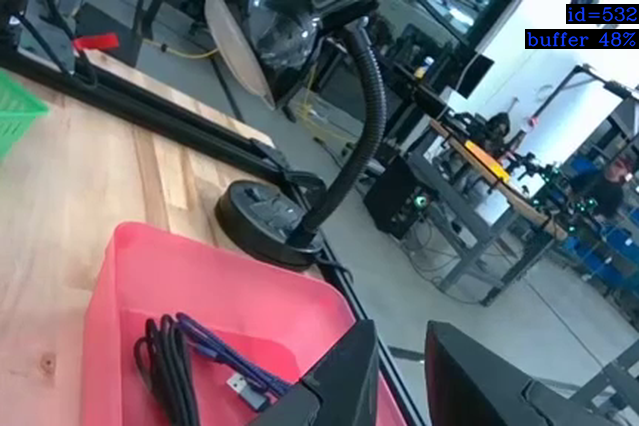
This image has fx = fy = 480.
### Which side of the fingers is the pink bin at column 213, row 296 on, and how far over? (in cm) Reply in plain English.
I'd say 12.8 centimeters left.

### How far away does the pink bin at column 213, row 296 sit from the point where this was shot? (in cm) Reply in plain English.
I'd say 36.9 centimeters.

